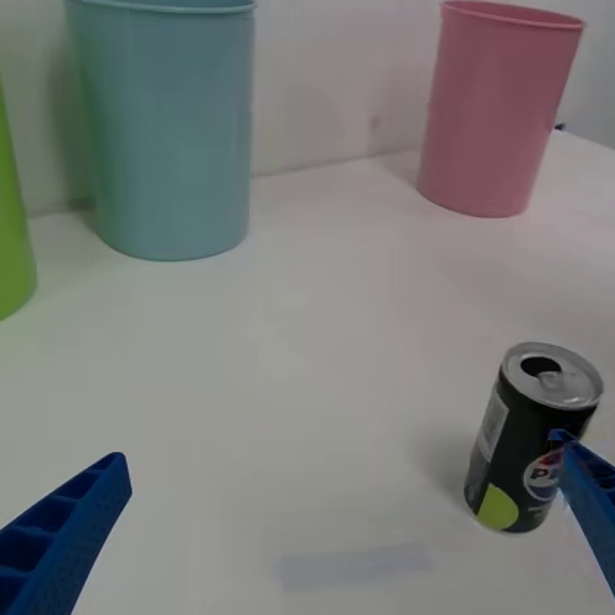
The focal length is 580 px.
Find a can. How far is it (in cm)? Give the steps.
Position in the image: (514, 470)
Endpoints: (501, 529), (561, 348)
Size in the image = sqrt((561 - 501)**2 + (529 - 348)**2) = 191 px
True size ~ 11.1 cm
Depth = focal length * true size / size in the image = 580 * 11.1 / 191 = 33.7 cm
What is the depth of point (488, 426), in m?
0.317
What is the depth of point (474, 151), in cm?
67.6
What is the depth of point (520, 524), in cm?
33.0
